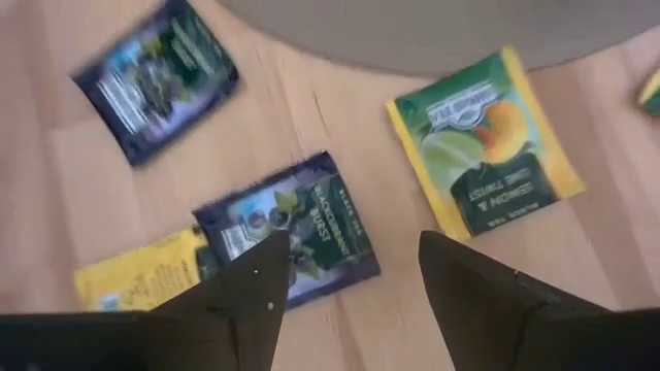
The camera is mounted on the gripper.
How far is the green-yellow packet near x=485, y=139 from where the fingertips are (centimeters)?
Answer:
roughly 9.0 centimeters
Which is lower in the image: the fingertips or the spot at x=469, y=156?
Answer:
the fingertips
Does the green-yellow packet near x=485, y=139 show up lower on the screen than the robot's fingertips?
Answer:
no
